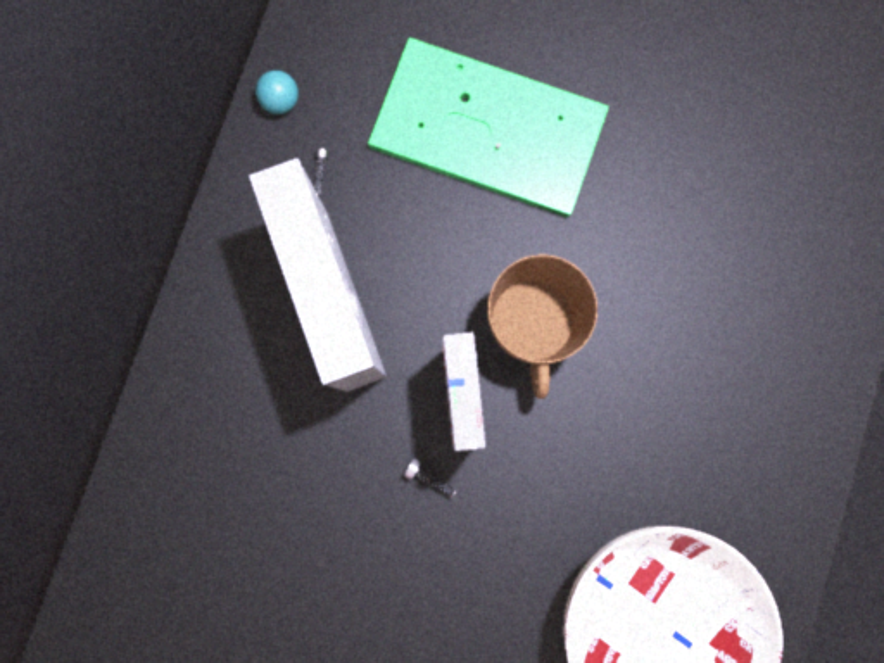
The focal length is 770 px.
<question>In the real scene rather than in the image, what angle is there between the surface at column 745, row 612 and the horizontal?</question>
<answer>60 degrees</answer>
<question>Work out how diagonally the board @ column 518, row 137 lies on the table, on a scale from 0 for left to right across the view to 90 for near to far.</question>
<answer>20 degrees</answer>
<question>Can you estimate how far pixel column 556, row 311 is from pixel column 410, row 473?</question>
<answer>205 millimetres</answer>
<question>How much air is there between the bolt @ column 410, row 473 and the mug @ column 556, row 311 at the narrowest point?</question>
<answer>112 millimetres</answer>
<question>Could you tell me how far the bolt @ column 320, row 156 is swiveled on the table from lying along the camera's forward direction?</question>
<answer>5 degrees</answer>
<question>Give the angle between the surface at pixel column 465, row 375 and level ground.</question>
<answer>0 degrees</answer>
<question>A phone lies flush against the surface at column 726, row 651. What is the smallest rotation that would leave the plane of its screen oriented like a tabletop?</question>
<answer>47 degrees</answer>
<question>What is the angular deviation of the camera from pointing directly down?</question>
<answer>7 degrees</answer>
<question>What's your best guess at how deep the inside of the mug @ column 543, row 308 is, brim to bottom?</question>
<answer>78 millimetres</answer>
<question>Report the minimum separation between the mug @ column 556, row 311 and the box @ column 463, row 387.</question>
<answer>20 millimetres</answer>
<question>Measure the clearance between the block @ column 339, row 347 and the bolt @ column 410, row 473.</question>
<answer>80 millimetres</answer>
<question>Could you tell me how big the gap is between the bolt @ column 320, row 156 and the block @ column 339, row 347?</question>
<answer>14 millimetres</answer>
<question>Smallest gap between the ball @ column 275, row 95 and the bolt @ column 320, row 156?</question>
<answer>45 millimetres</answer>
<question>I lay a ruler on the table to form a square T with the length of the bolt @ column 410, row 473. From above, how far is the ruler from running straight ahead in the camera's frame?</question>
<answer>30 degrees</answer>
